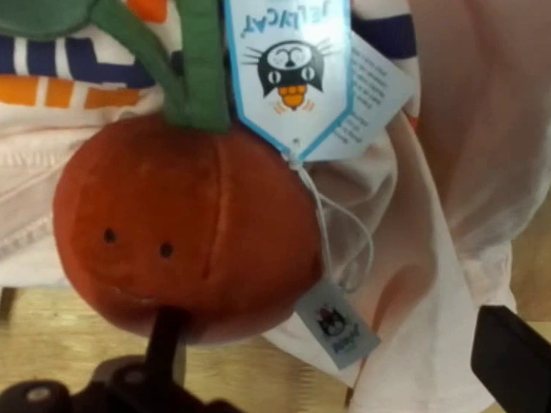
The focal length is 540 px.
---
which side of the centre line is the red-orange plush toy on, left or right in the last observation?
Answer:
Left
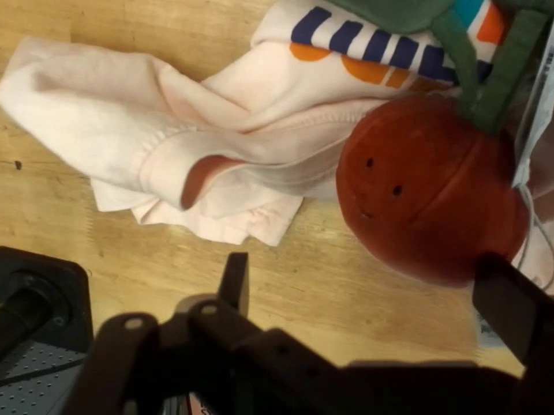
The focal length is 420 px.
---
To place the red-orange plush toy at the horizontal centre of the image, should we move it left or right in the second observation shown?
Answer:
Left
